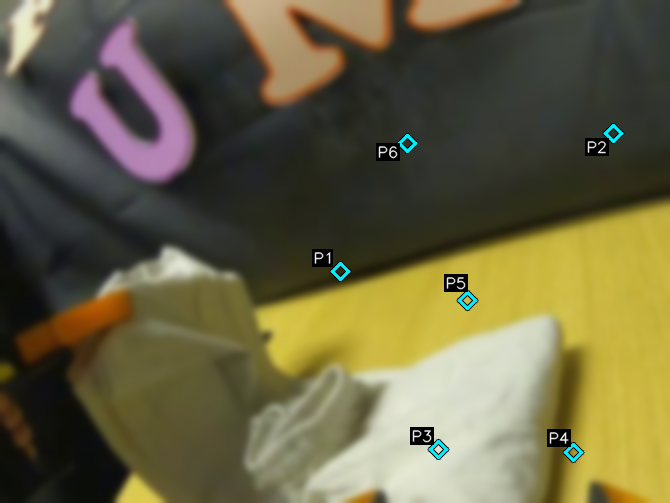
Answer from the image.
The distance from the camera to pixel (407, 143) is 0.524 m.
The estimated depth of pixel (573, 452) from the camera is 0.224 m.
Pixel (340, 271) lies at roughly 0.704 m from the camera.
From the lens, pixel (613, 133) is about 0.407 m away.
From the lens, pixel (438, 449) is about 0.231 m away.
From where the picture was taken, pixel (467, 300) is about 0.476 m away.
